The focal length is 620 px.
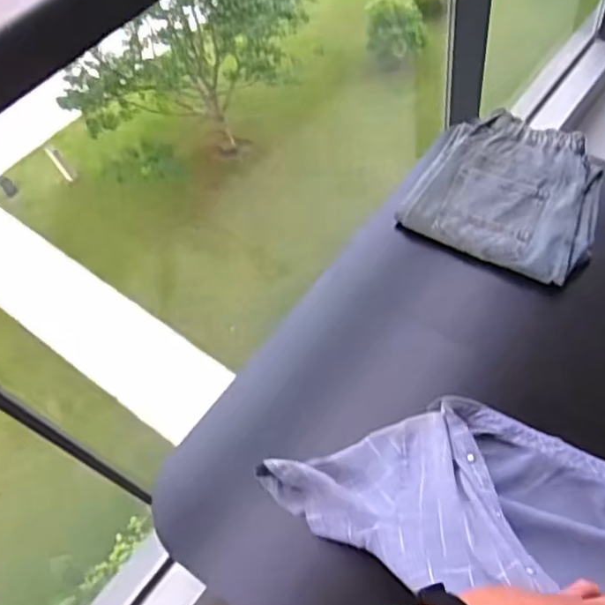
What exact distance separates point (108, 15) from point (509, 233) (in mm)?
643

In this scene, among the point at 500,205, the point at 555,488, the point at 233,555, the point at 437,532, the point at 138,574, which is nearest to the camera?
the point at 437,532

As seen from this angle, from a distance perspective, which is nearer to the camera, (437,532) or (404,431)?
(437,532)

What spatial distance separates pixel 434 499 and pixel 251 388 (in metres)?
0.393

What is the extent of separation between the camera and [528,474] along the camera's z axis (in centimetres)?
78.2

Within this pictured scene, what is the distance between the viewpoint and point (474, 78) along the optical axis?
1220 millimetres

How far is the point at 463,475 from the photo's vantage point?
0.715m

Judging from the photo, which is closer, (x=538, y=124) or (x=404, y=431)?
(x=404, y=431)

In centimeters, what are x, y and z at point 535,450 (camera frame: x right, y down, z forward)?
(31.1, 19.6, 78.8)

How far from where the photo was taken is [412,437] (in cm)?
81.8

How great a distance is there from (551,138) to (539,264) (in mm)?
240

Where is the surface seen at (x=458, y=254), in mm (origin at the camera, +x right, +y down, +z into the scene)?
(258, -78, 985)

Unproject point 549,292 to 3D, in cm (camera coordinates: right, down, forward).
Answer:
(38.9, -1.6, 92.5)

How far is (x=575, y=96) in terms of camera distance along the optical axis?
1.907 m

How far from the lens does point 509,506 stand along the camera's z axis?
784 mm

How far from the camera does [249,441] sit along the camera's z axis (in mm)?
1016

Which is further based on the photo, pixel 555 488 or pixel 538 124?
pixel 538 124

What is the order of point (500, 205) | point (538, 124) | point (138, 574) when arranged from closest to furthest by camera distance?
point (500, 205)
point (138, 574)
point (538, 124)

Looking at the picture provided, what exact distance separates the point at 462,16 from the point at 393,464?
84.2 centimetres

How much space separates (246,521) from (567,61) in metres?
1.827

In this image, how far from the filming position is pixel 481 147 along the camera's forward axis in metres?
1.020

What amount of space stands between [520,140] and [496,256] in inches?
8.71

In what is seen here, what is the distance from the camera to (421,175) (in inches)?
40.43
